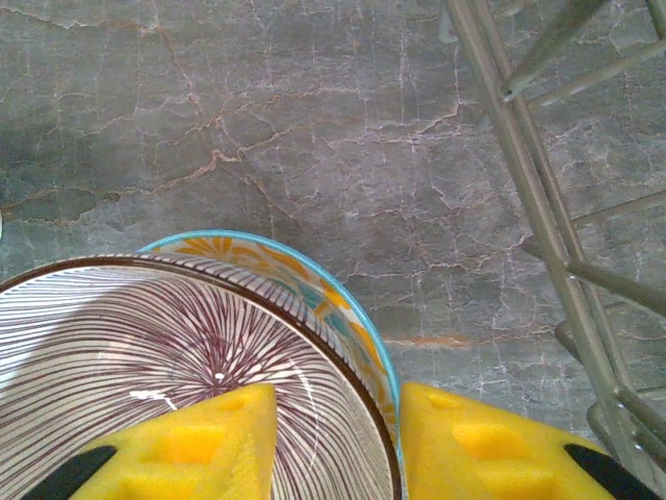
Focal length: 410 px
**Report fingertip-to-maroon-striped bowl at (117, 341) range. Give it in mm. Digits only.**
77

